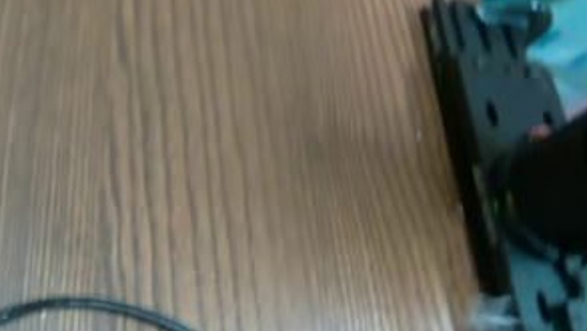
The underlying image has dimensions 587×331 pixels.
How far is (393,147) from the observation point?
0.39 metres

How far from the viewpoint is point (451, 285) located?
364 mm

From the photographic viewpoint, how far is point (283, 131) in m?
0.36

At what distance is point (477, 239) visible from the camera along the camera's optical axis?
0.37 meters

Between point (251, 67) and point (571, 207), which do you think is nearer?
point (571, 207)

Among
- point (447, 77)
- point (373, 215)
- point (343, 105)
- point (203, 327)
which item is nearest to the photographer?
point (203, 327)

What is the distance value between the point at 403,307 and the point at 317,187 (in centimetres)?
7.4

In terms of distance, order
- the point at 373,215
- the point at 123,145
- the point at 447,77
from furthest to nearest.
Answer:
the point at 447,77 > the point at 373,215 > the point at 123,145

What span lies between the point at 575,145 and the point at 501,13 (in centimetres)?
16.6

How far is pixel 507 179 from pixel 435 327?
84 mm

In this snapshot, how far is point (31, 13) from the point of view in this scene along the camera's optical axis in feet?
1.07

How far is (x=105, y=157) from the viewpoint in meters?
0.31

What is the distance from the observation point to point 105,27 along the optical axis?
343mm

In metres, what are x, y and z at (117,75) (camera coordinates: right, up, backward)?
(-0.093, 0.048, -0.333)

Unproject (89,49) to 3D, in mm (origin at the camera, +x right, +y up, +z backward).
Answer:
(-109, 62, -333)

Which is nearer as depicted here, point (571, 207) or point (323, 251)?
point (571, 207)

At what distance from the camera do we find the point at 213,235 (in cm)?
31.8

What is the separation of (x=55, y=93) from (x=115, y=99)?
0.03 metres

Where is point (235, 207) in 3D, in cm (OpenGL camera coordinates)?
(-3.0, -2.1, -33.0)

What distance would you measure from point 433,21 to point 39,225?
28.4cm

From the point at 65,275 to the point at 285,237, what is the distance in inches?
4.37

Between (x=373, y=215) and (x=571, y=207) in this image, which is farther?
(x=373, y=215)

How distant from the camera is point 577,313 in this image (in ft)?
1.14
